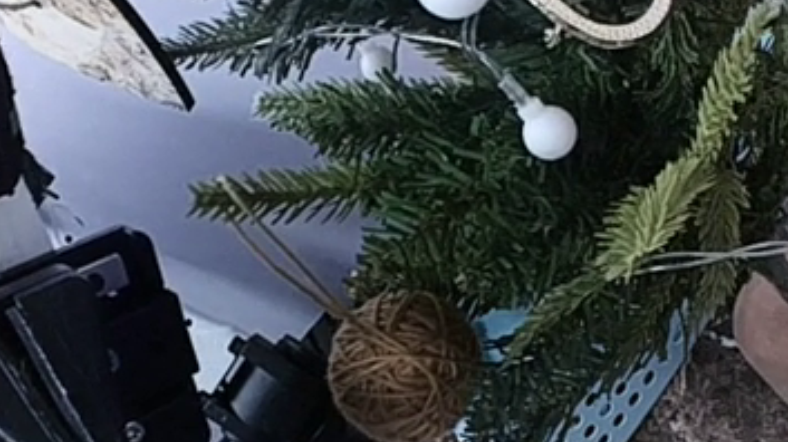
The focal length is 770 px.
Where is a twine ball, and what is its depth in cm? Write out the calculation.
Pixel: (405, 364)
Edges: (365, 431), (442, 302)
Size in the image = √((442 - 365)² + (431 - 302)²) = 150 px
Real size ≈ 5.0 cm
Distance from the camera = focal length × real size / size in the image = 770 × 5.0 / 150 = 25.7 cm
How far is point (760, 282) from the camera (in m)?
0.349
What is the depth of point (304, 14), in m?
0.213
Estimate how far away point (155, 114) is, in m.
0.694
